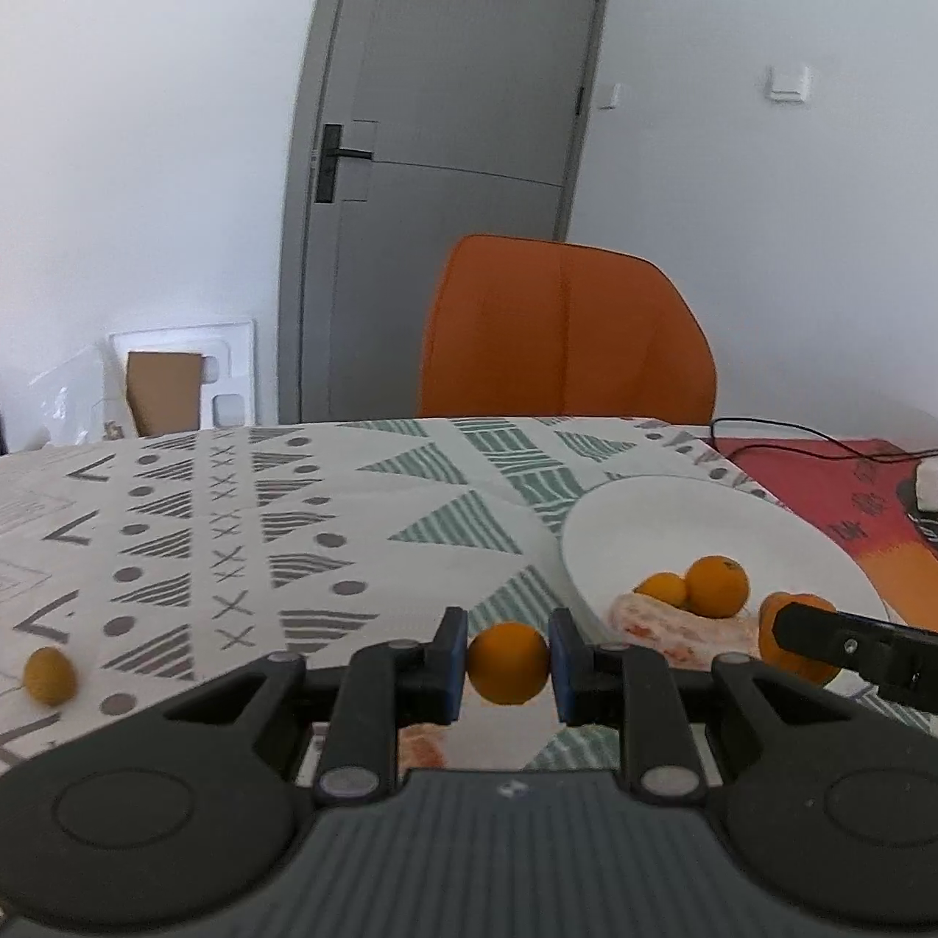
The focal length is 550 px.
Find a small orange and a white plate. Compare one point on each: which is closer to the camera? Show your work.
Small orange: pixel (509, 652), depth: about 12.6 cm
White plate: pixel (628, 529), depth: about 33.2 cm
Comparison: 12.6 < 33.2
Closer to the camera: small orange
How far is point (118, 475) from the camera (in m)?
0.329
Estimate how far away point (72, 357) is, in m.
1.098
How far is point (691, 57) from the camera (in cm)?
98.7
